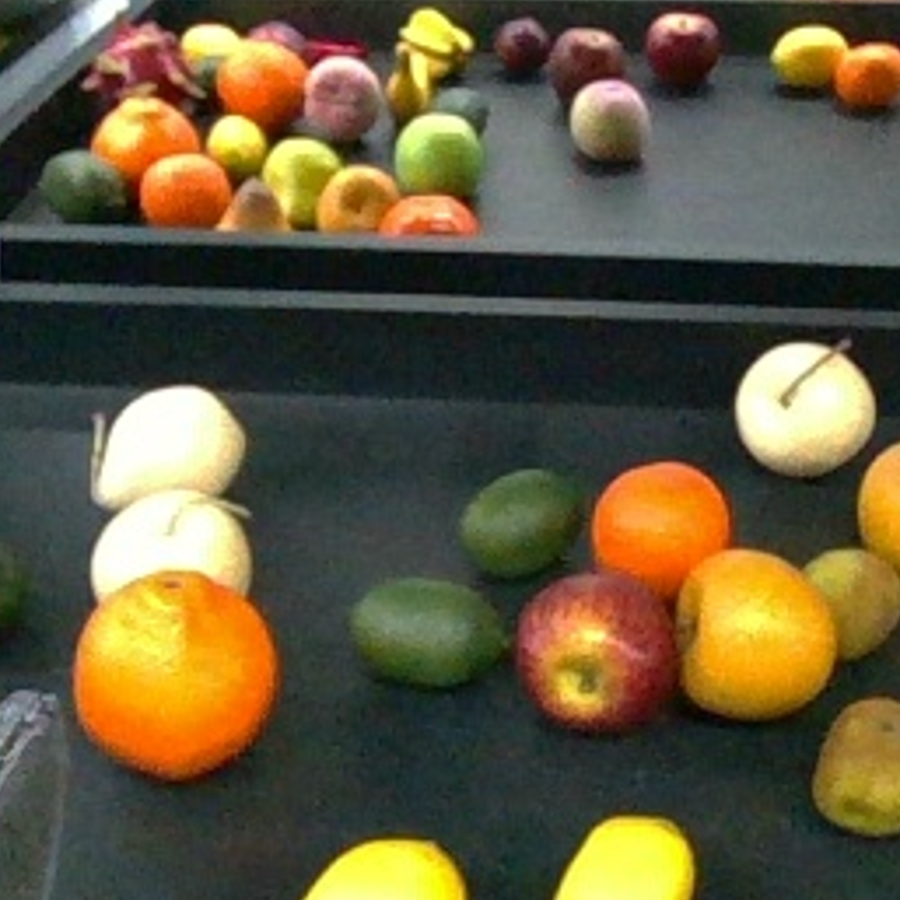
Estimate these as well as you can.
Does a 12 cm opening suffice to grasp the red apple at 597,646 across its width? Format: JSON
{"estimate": true}
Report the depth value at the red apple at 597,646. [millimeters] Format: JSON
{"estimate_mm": 677}
